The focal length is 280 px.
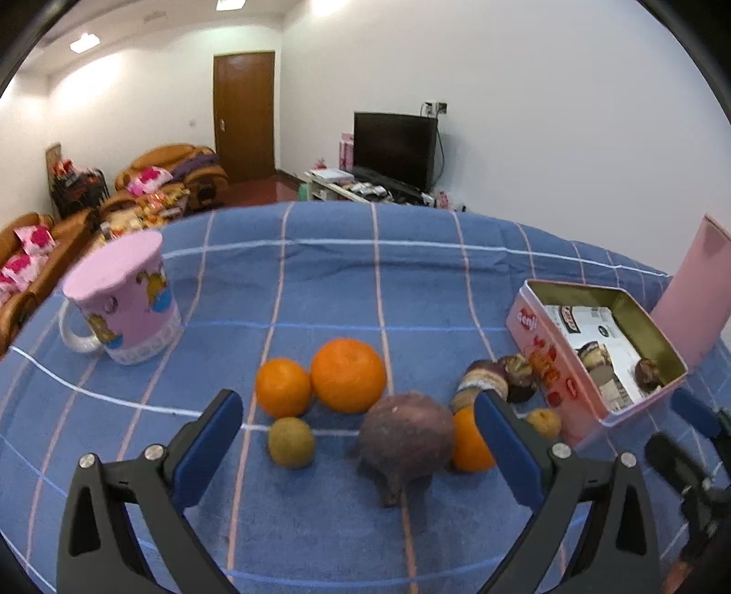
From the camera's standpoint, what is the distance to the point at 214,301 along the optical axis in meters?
0.242

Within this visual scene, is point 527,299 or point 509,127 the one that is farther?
point 509,127

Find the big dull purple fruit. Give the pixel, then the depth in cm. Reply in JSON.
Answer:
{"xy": [405, 439], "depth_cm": 11.3}

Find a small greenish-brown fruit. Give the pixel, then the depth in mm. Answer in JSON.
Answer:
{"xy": [291, 442], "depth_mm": 130}

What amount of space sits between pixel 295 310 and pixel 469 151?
1455mm

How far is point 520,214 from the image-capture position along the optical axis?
1116 millimetres

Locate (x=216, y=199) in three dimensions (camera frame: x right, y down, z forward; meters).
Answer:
(-1.557, -1.243, 2.630)

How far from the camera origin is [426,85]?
4.061 feet

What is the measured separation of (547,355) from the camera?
18.0 cm

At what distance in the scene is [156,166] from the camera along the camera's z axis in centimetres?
237.8

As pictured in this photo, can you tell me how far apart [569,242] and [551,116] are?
1.050 m

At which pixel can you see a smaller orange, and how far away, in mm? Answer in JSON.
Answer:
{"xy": [283, 387], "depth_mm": 148}

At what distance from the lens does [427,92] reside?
49.47 inches

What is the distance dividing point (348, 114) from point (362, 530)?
8.538 ft

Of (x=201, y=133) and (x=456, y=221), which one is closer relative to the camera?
(x=456, y=221)

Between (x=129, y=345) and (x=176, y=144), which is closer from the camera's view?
(x=129, y=345)

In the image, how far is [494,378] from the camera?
15.7cm

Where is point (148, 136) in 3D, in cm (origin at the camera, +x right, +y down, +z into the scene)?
(-275.8, -232.2, 235.2)

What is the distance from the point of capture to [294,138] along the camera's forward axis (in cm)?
303.3

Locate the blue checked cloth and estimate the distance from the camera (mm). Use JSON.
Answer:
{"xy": [329, 283], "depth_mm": 256}

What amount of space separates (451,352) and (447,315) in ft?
0.145
